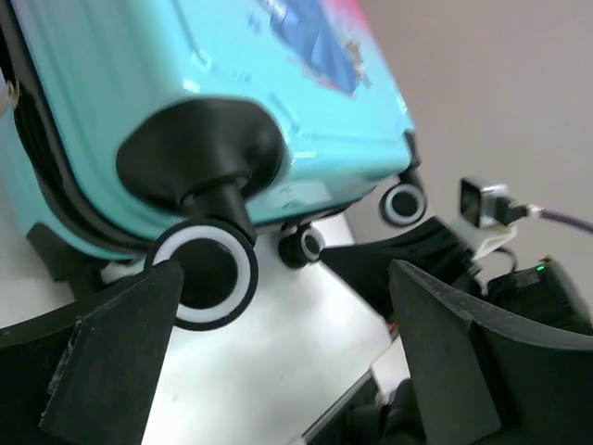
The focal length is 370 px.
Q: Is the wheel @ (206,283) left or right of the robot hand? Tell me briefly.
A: Hmm, left.
